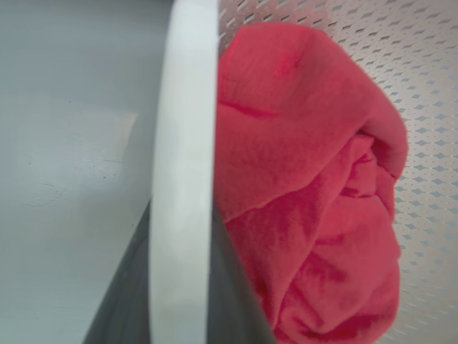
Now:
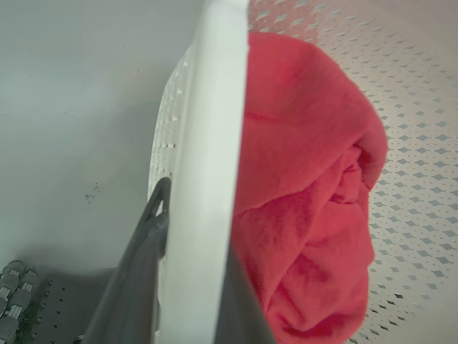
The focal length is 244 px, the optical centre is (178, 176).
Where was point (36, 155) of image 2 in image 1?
out of view
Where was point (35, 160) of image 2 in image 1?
out of view
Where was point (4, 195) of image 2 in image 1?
out of view
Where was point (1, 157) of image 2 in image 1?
out of view
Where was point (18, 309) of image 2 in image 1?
out of view
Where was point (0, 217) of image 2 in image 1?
out of view
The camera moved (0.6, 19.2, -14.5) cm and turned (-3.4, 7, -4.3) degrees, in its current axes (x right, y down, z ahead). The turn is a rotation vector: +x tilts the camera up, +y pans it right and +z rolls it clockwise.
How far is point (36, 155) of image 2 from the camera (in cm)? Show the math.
Match in image 1: out of view, so can't triangulate
Depth by eye: about 35.6 cm
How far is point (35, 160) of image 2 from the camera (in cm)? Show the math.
Match in image 1: out of view, so can't triangulate
Depth by eye: about 35.8 cm
